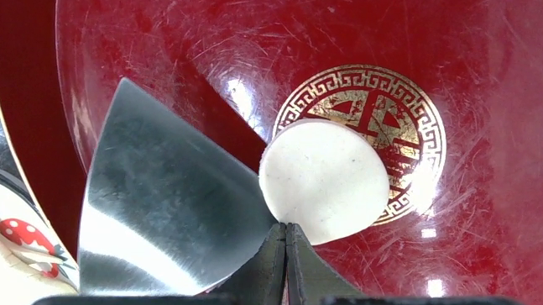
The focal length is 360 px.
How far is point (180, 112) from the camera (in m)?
0.16
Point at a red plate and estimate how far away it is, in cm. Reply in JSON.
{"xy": [515, 217], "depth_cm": 14.6}
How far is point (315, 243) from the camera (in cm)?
16.2
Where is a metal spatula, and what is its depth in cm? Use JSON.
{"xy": [177, 222], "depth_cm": 14.5}
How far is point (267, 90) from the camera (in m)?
0.15
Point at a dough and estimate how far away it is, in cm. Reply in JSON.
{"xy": [322, 170], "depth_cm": 14.8}
